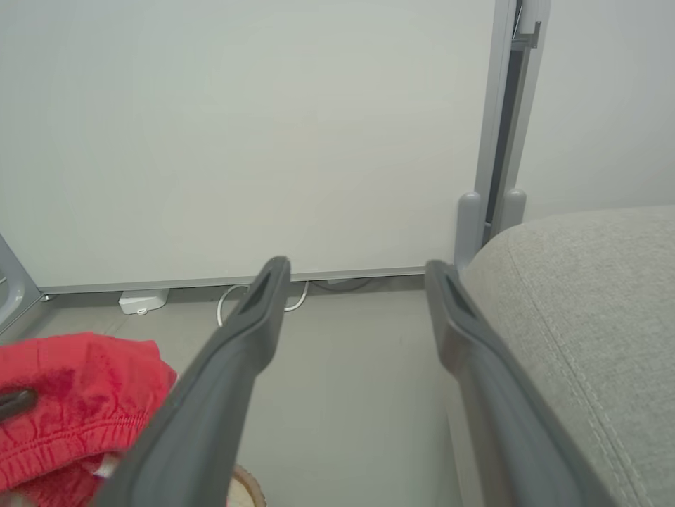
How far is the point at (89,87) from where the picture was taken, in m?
about 0.541 m
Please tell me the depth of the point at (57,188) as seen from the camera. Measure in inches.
about 25.3 in
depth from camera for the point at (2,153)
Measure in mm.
about 612 mm
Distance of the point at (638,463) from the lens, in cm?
about 14.2 cm
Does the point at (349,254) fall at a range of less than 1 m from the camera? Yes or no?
yes
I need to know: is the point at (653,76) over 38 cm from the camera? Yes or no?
yes
